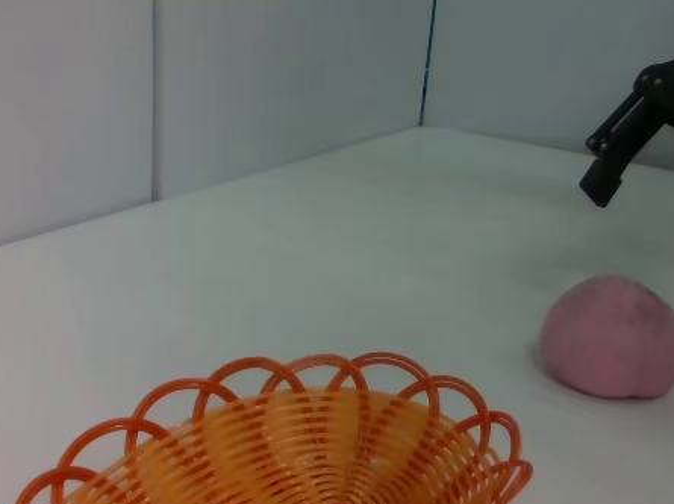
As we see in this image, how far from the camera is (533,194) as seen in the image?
720 mm

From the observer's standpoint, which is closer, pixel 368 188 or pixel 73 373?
pixel 73 373

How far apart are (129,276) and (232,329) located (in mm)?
87

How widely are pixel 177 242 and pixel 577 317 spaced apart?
0.258 meters

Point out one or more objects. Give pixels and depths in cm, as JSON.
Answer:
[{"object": "basket", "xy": [277, 480], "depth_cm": 31.9}, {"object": "peach", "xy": [615, 335], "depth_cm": 40.3}]

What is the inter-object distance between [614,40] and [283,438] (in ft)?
1.979

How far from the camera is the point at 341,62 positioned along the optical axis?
2.538 feet

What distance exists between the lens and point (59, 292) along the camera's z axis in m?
0.487

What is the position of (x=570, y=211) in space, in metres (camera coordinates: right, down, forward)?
(0.172, -0.030, 0.682)

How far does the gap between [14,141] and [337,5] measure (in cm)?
31.3

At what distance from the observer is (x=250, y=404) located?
328 millimetres

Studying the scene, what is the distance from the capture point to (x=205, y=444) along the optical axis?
311 mm

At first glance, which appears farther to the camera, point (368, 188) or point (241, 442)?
point (368, 188)

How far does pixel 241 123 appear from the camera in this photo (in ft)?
2.263

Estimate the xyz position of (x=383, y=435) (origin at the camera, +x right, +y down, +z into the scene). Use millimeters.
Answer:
(17, 67, 335)

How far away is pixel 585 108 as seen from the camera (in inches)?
33.14

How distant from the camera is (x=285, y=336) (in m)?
0.454

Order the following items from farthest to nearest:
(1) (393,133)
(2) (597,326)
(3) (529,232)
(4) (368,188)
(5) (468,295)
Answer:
(1) (393,133) > (4) (368,188) > (3) (529,232) > (5) (468,295) > (2) (597,326)
